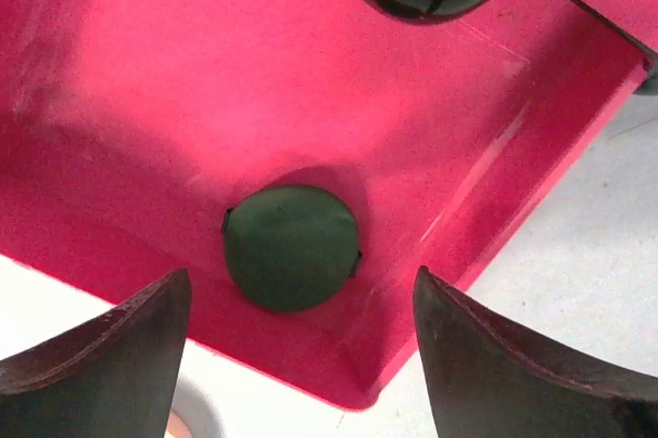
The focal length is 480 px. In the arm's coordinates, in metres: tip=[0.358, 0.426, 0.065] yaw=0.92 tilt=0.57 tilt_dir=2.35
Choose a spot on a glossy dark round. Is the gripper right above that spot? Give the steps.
Glossy dark round: pixel (289, 230)
Going straight down, the gripper lands at: (293, 245)
Gap right in the image ≈ -0.001 m
Gap up in the image ≈ 0.005 m
Image right, in the arm's axes = (cos(yaw), sin(yaw)) = (cos(0.92), sin(0.92)) = (0.606, 0.796)
Image up, in the arm's axes = (-sin(yaw), cos(yaw)) = (-0.796, 0.606)
Move = gap right · image right + gap up · image up = -0.001 · (0.606, 0.796) + 0.005 · (-0.796, 0.606) = (-0.005, 0.002) m
Target = tip + move = (0.358, 0.426) + (-0.005, 0.002) = (0.353, 0.428) m
Distance to move = √((-0.005)² + 0.002²) = 0.005 m
Lined up (within 0.02 m)? 0.005 < 0.02, so yes
